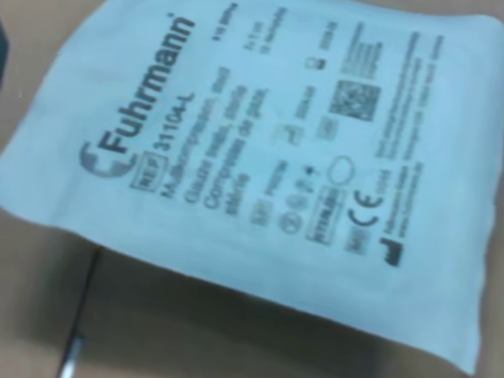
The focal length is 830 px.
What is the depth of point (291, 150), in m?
0.152
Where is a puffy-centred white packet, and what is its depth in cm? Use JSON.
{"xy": [254, 134], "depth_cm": 15.4}
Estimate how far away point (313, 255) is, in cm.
13.9
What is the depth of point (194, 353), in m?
0.158
